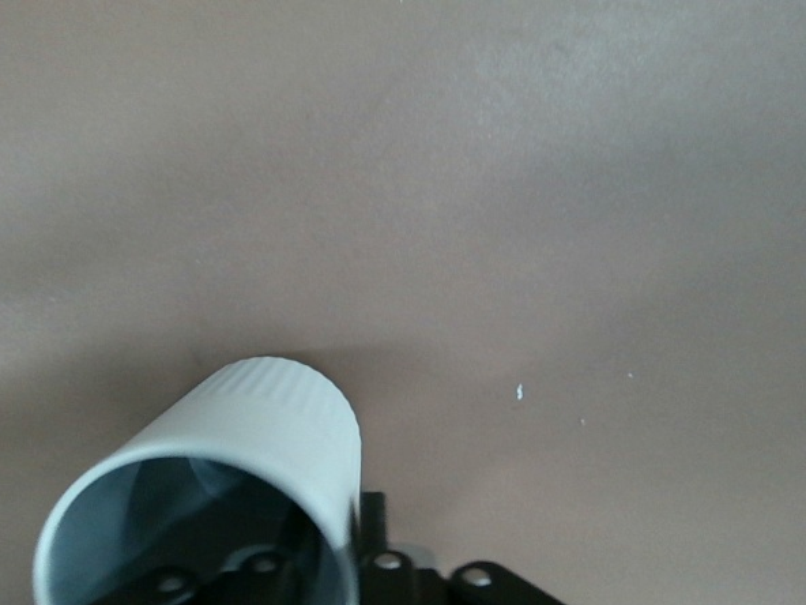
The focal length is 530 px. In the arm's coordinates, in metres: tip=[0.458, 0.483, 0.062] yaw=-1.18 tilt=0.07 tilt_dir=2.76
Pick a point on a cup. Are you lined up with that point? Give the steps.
Cup: pixel (253, 448)
Where the gripper would land: (339, 521)
Error right in the picture ~ -0.018 m
Error up in the picture ~ 0.035 m
Picture right, in the arm's axes = (cos(yaw), sin(yaw)) = (cos(-1.18), sin(-1.18)) = (0.381, -0.925)
Picture up, in the arm's axes = (-sin(yaw), cos(yaw)) = (0.925, 0.381)
Move = error right * picture right + error up * picture up = -0.018 * (0.381, -0.925) + 0.035 * (0.925, 0.381) = (0.026, 0.030) m
Target = tip + move = (0.458, 0.483) + (0.026, 0.030) = (0.484, 0.513) m
Distance to move = sqrt(0.026**2 + 0.030**2) = 0.040 m
Lined up (within 0.02 m)? 0.040 >= 0.02, so no
